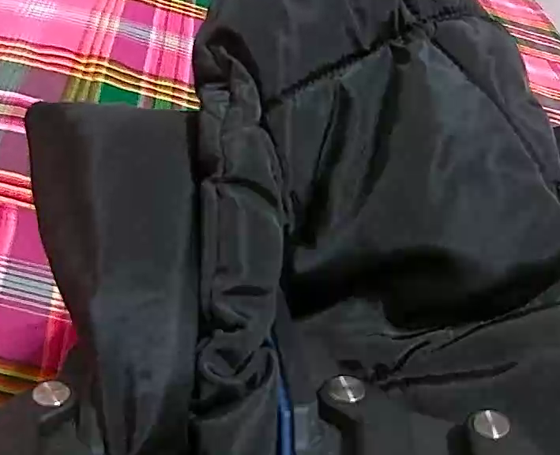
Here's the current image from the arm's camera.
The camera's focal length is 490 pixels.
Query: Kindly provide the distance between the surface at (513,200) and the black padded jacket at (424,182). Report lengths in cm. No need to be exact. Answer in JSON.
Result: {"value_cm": 3}
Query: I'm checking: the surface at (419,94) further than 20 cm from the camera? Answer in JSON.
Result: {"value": false}
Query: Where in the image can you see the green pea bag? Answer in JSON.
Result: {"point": null}
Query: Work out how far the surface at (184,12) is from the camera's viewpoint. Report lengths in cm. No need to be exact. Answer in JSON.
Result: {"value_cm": 47}
